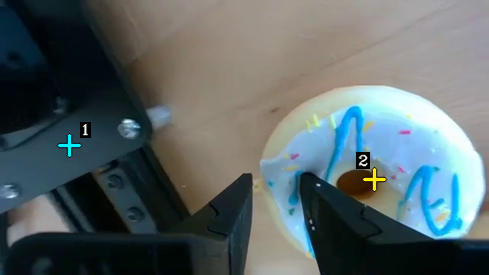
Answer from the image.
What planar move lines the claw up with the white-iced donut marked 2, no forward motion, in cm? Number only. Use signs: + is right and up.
(+4.8, +0.0)
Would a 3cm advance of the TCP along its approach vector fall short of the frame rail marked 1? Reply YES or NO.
NO
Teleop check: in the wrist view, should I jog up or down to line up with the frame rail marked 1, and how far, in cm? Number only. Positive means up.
+1.1
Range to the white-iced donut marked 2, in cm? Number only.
11.1
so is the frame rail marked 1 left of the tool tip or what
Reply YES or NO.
YES
